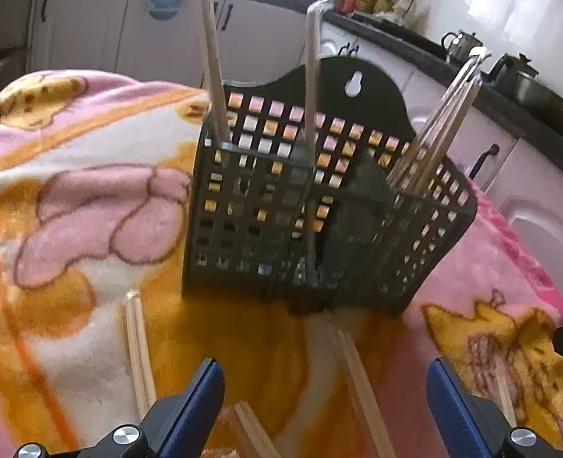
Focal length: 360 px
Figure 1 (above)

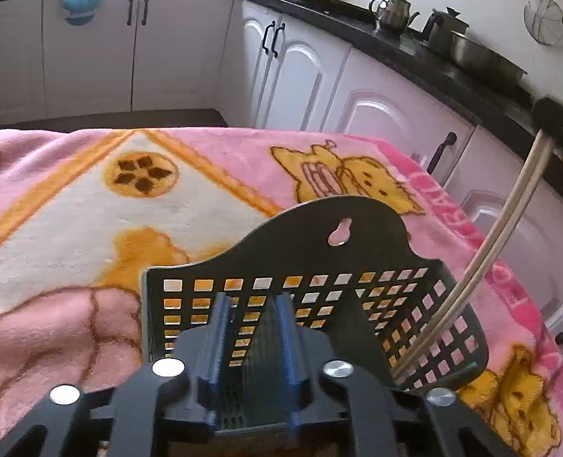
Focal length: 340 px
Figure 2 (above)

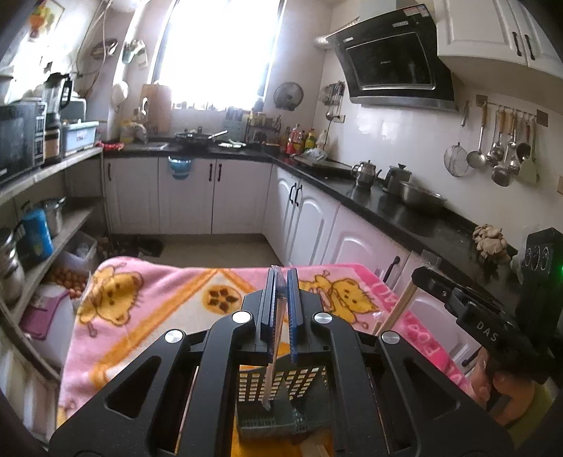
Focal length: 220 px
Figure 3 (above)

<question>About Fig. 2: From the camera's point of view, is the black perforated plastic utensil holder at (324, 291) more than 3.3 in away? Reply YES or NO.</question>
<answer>YES</answer>
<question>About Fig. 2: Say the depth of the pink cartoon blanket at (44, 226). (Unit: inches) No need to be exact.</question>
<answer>11 in.</answer>
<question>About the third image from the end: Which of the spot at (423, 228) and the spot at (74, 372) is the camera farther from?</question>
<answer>My answer is the spot at (423, 228).</answer>
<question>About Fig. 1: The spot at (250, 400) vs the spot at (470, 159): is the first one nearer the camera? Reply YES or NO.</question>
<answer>YES</answer>
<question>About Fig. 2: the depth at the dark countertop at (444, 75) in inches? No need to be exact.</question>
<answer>The dark countertop at (444, 75) sits about 20 in away.</answer>
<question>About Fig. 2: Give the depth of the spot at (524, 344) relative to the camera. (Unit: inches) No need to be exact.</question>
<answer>Around 12 in.</answer>
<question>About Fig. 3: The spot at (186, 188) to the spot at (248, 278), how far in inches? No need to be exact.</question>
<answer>Approximately 43 in.</answer>
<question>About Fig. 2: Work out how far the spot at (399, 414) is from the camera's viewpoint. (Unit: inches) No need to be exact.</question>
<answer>I'd say 3 in.</answer>
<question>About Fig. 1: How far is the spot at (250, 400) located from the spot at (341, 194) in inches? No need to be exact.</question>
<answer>The distance is about 5 in.</answer>
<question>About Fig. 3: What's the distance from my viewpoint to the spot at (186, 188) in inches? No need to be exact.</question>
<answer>About 55 in.</answer>
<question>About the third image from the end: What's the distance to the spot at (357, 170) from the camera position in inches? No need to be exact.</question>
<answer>It's 10 in away.</answer>
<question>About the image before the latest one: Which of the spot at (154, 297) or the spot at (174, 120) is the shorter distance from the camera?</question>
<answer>The spot at (154, 297) is nearer.</answer>
